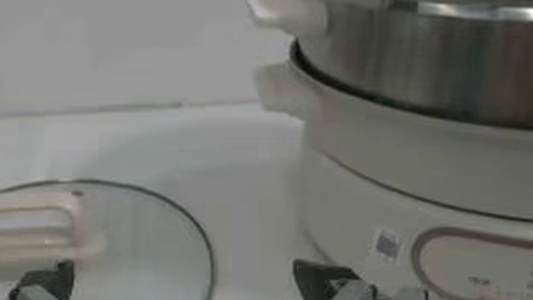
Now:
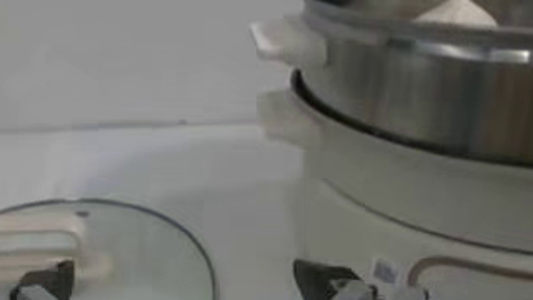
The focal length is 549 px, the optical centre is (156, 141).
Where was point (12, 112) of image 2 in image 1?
[5, 95]
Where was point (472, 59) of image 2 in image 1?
[477, 18]
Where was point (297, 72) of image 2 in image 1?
[296, 44]
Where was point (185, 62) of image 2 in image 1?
[181, 42]
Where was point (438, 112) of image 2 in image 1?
[443, 76]
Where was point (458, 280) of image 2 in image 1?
[463, 251]
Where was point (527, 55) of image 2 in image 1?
out of view
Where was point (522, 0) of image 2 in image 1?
out of view
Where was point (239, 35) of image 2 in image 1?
[235, 14]
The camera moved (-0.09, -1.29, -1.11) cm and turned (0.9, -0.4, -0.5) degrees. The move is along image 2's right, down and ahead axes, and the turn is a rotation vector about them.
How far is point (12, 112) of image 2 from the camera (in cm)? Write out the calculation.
Same point in image 1: (5, 95)
Lens distortion: small
Without the rotation = (5, 95) rotated by (-0.9, 0.4, 0.5) degrees = (10, 102)
Parallax in y = 102 - 112 = -10 px
Pixels from centre = 102 - 141 = -39 px
Depth = (focal length * move down - pixels from centre * move ahead) / parallax = (549 * (-1.29) - (-39) * (-1.11)) / (-10) = (-708.21 - 43.29) / (-10) = -751.5 / (-10) = 75.2 cm
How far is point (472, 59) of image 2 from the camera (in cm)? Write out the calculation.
Same point in image 1: (477, 18)
Lens distortion: small
Without the rotation = (477, 18) rotated by (-0.9, 0.4, 0.5) degrees = (482, 29)
Parallax in y = 29 - 59 = -30 px
Pixels from centre = 29 - 141 = -112 px
Depth = (focal length * move down - pixels from centre * move ahead) / parallax = (549 * (-1.29) - (-112) * (-1.11)) / (-30) = (-708.21 - 124.32) / (-30) = -832.53 / (-30) = 27.8 cm
